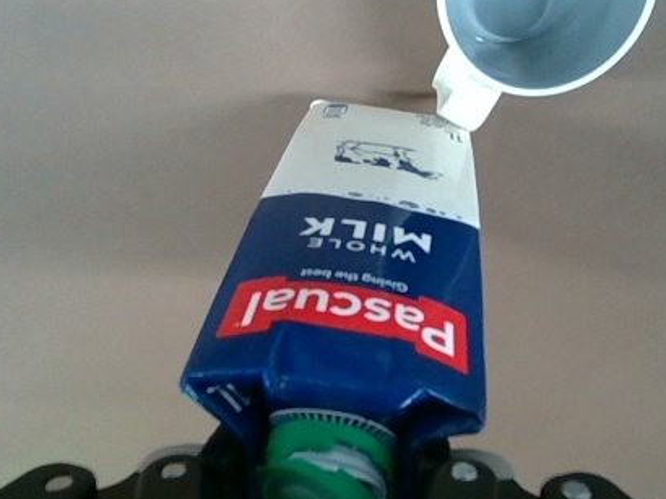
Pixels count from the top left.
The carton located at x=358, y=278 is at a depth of 15.7 centimetres.
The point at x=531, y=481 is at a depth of 46.0 centimetres.
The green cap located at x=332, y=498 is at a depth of 12.5 centimetres.
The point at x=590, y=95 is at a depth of 32.7 centimetres.
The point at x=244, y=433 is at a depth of 14.1 centimetres.
